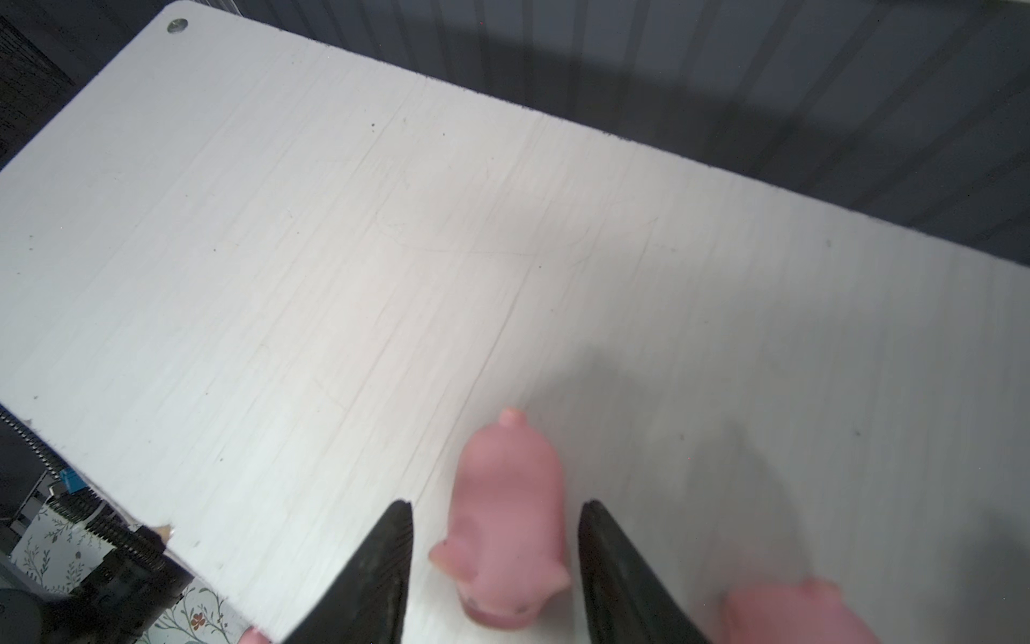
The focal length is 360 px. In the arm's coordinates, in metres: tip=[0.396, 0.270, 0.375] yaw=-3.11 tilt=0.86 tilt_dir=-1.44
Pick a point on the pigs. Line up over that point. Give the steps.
Pigs: pixel (510, 518)
Going straight down, the gripper lands at: (492, 520)
Offset right in the picture ≈ 0.006 m
Offset up in the picture ≈ 0.001 m
Picture right, in the arm's axes = (cos(yaw), sin(yaw)) = (cos(-3.11), sin(-3.11)) = (-1.000, -0.032)
Picture up, in the arm's axes = (-sin(yaw), cos(yaw)) = (0.032, -1.000)
Move = offset right × picture right + offset up × picture up = 0.006 × (-1.000, -0.032) + 0.001 × (0.032, -1.000) = (-0.006, -0.001) m
Target = tip + move = (0.396, 0.270) + (-0.006, -0.001) = (0.390, 0.269) m
Length of the move = √((-0.006)² + (-0.001)²) = 0.006 m
Already lined up (within 0.02 m)? 0.006 < 0.02, so yes
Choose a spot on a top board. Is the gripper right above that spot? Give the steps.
Top board: pixel (390, 223)
Going straight down, the gripper lands at: (492, 520)
Offset right in the picture ≈ -0.042 m
Offset up in the picture ≈ 0.098 m
Picture right, in the arm's axes = (cos(yaw), sin(yaw)) = (cos(-3.11), sin(-3.11)) = (-1.000, -0.032)
Picture up, in the arm's axes = (-sin(yaw), cos(yaw)) = (0.032, -1.000)
Move = offset right × picture right + offset up × picture up = -0.042 × (-1.000, -0.032) + 0.098 × (0.032, -1.000) = (0.045, -0.097) m
Target = tip + move = (0.396, 0.270) + (0.045, -0.097) = (0.441, 0.173) m
Length of the move = √(0.045² + (-0.097)²) = 0.107 m
Lined up (within 0.02 m)? 0.107 ≥ 0.02, so no
